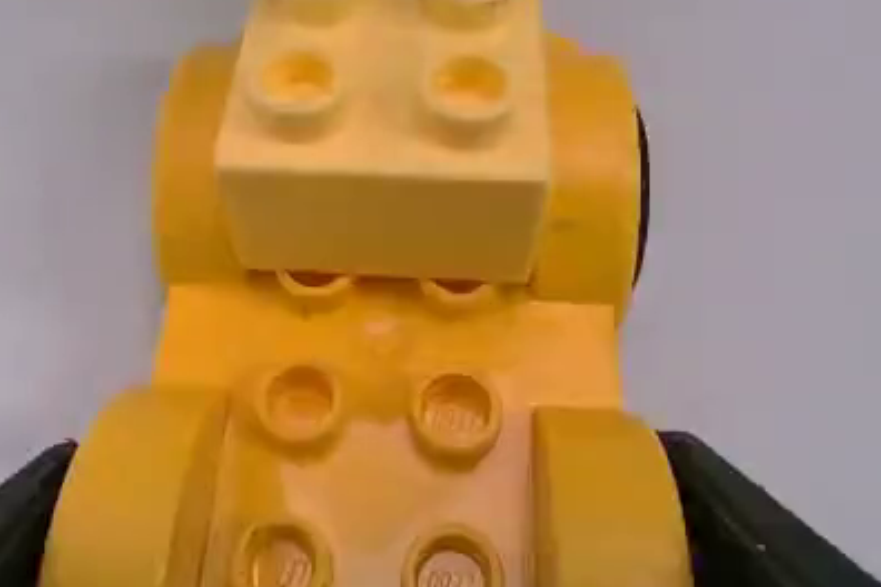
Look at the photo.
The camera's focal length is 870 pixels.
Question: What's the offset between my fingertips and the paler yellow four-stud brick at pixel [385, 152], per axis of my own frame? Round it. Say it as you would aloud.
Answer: right by zero centimetres, up by four centimetres, forward by one centimetre

